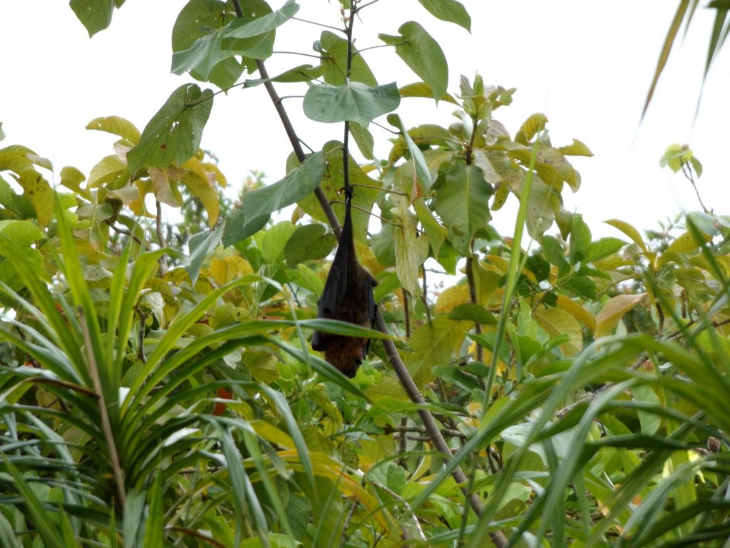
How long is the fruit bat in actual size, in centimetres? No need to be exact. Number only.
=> 29
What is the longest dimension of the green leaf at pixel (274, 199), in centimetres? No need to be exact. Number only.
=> 17
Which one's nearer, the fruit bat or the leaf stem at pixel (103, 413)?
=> leaf stem
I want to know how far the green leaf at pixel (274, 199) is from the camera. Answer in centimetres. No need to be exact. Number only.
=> 156
